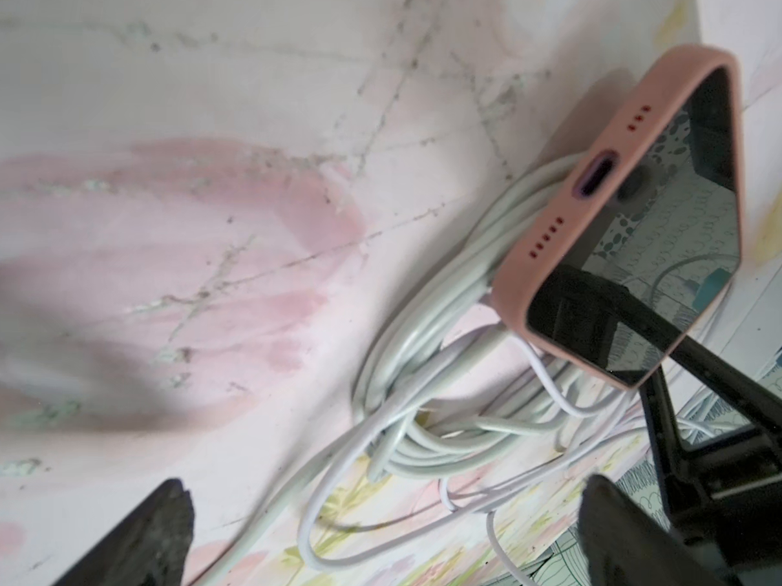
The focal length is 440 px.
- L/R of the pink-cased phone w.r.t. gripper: right
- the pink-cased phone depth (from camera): 93 mm
